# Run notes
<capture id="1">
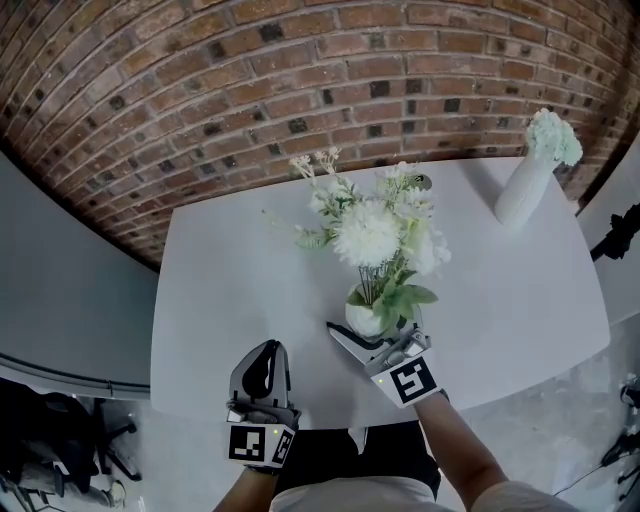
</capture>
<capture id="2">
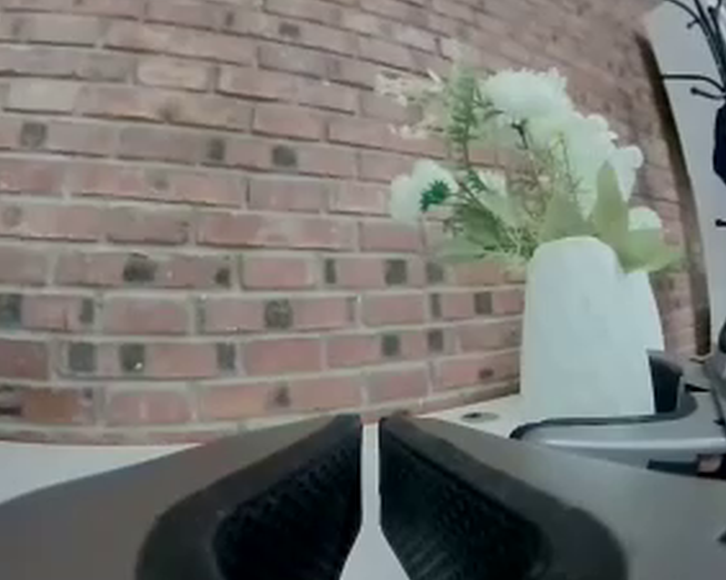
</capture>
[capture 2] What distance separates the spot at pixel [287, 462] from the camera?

0.083 m

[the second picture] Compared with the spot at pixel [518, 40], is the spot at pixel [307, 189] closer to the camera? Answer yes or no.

Yes

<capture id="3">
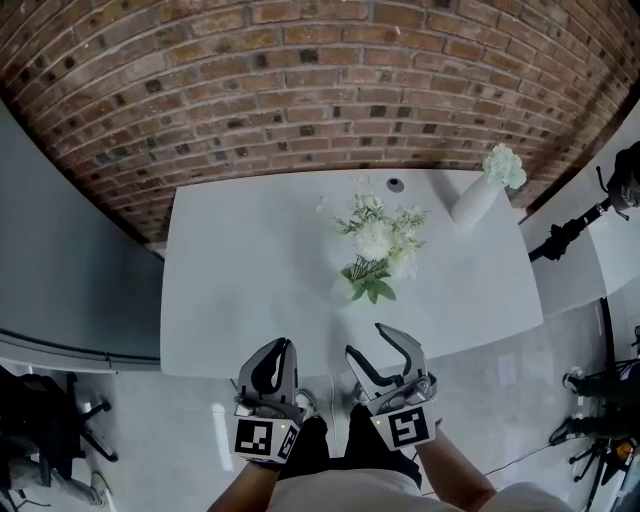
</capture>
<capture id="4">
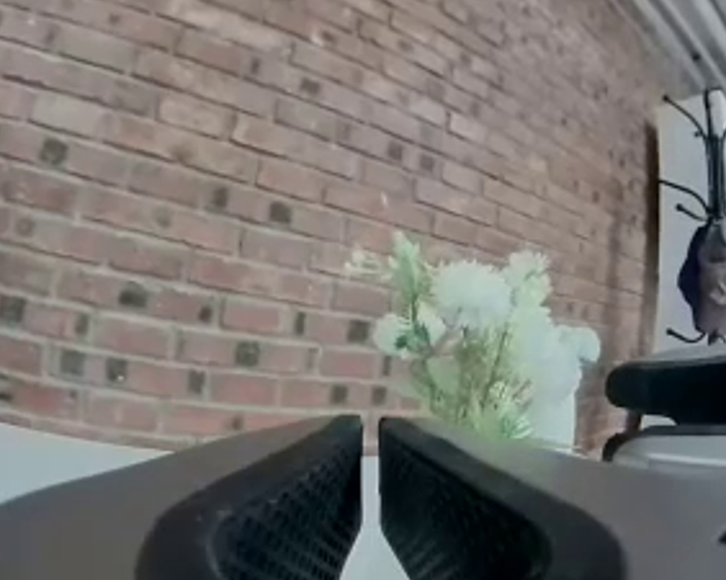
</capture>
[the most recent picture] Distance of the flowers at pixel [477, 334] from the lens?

0.284 m

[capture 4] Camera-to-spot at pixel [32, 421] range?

0.461 m

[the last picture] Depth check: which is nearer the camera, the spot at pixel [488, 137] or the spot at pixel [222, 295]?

The spot at pixel [222, 295]

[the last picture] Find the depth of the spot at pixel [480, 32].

0.809 m

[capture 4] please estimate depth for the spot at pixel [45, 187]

0.445 m

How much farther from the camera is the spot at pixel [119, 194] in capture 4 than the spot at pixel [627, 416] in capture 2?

0.345 m

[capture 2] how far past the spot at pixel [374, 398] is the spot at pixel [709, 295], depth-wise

0.475 m

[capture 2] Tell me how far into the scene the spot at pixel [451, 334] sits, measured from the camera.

0.655 m

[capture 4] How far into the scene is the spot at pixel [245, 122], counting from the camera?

0.573 m

